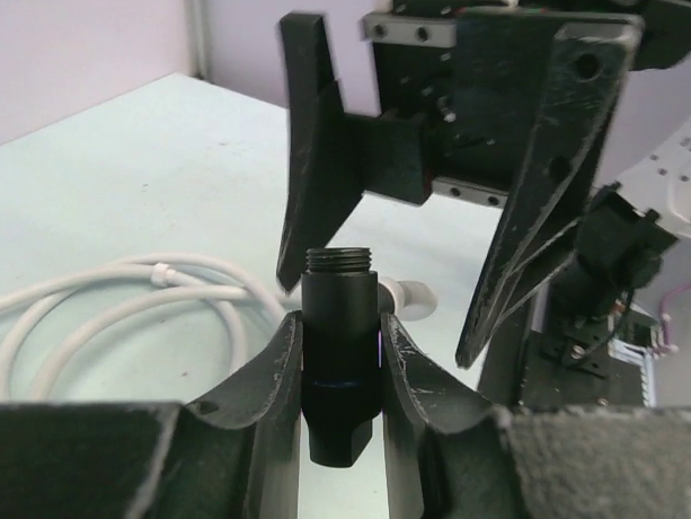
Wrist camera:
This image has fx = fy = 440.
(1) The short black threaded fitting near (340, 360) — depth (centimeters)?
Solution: 12.8 centimeters
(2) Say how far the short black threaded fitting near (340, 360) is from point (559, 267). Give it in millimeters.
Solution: 127 millimeters
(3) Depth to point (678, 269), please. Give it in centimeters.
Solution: 60.1 centimeters
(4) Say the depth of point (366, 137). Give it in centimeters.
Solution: 22.9 centimeters
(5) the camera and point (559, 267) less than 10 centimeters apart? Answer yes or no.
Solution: no
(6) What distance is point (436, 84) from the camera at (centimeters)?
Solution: 20.3 centimeters
